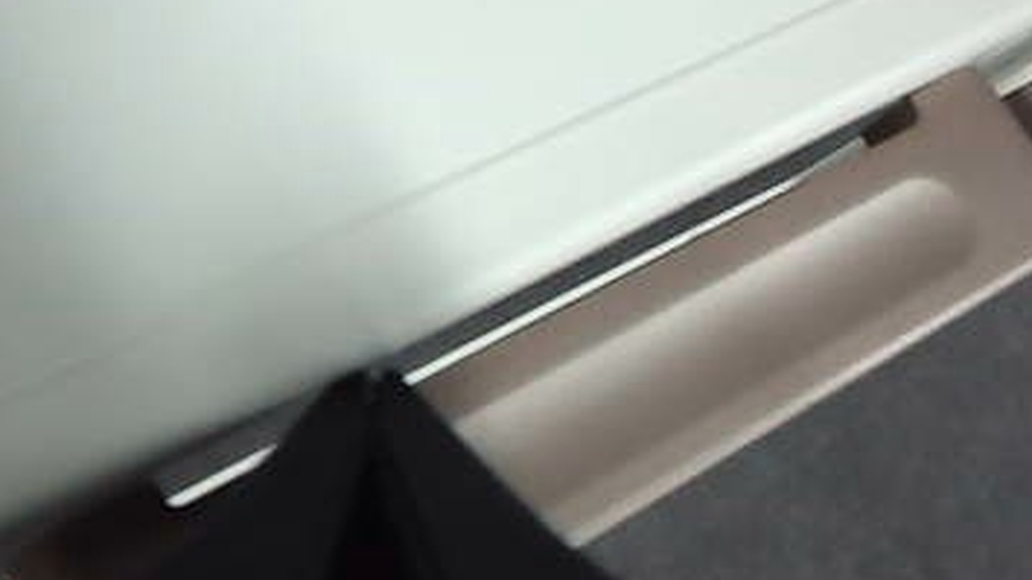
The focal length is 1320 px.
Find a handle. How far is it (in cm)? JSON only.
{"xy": [785, 307], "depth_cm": 15.4}
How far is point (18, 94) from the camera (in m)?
0.12
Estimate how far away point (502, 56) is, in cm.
13.0
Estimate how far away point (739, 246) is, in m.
0.15
